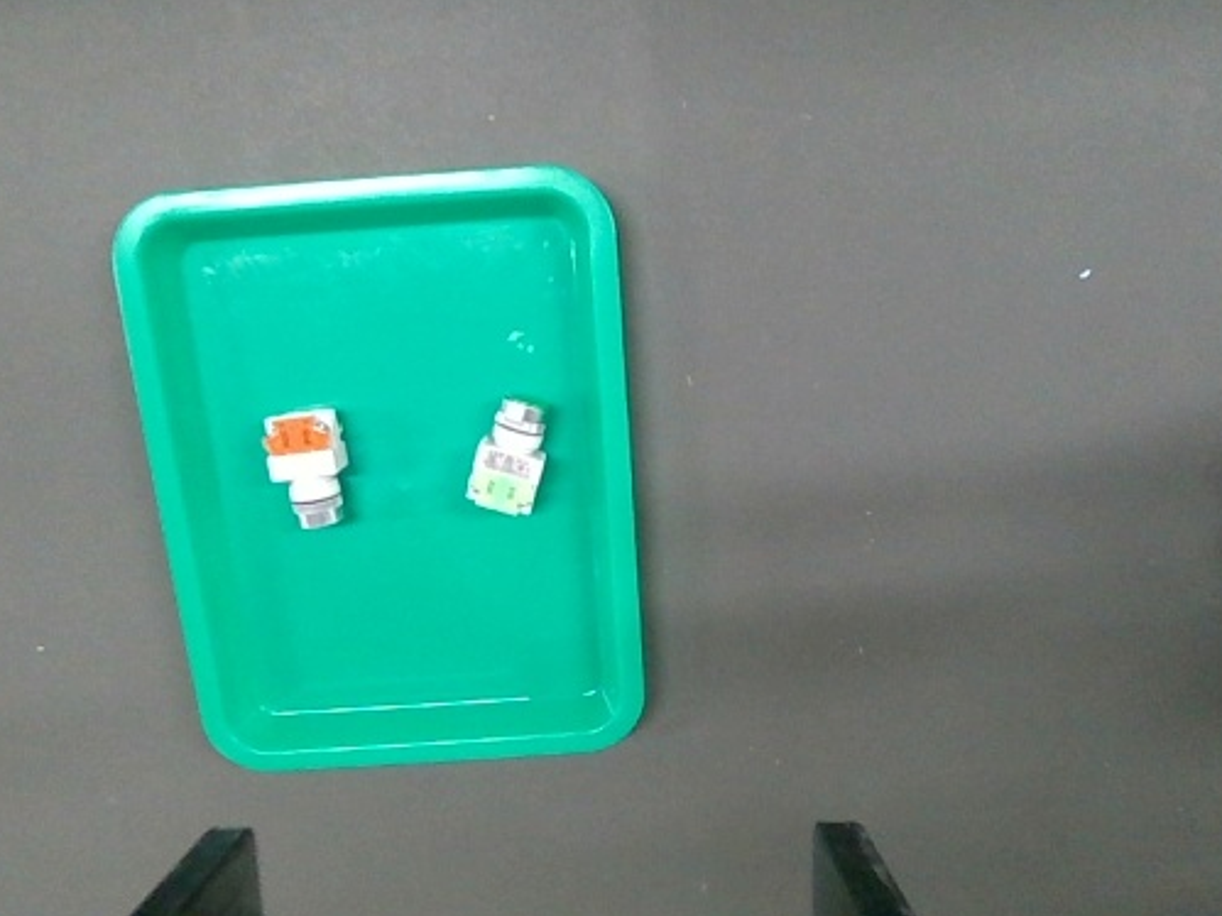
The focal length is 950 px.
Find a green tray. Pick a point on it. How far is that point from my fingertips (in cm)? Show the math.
Where the fingertips would meet: pixel (540, 888), depth ≈ 16.4 cm
Green tray: pixel (397, 630), depth ≈ 57.7 cm
Forward = object depth − fingertip depth = 57.7 − 16.4 = 41.3 cm
Right of the fingertips ≈ -11.2 cm
Down from the fingertips ≈ -0.1 cm
Straight-line distance = √(forward² + right² + down²) = √(41.3² + (-11.2)² + (-0.1)²) = 42.8 cm
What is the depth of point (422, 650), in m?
0.580
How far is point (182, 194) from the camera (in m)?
0.494
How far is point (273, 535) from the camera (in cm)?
56.0
